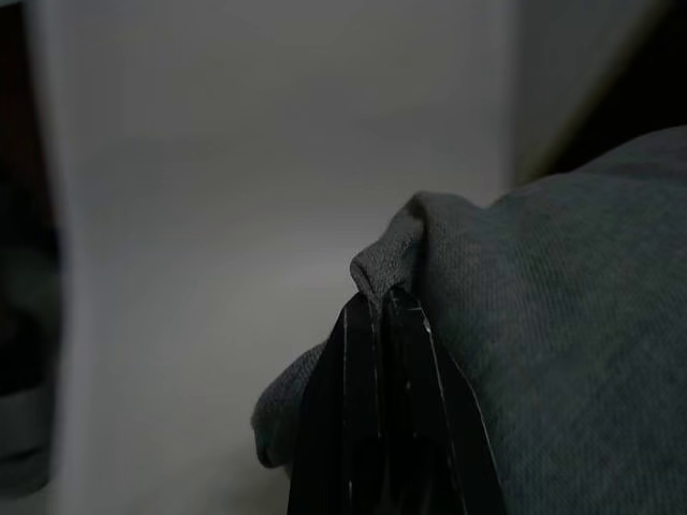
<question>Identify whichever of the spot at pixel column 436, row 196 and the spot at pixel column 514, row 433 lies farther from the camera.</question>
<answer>That would be the spot at pixel column 436, row 196.</answer>
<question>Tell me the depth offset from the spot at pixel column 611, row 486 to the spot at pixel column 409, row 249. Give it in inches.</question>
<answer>The spot at pixel column 409, row 249 is farther by 1.6 inches.</answer>
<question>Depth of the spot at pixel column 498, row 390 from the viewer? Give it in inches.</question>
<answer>I'd say 3.4 inches.</answer>
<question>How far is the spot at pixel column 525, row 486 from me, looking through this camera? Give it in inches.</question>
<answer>About 3.0 inches.</answer>
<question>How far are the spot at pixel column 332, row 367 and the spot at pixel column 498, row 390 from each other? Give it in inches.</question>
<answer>About 1.3 inches.</answer>
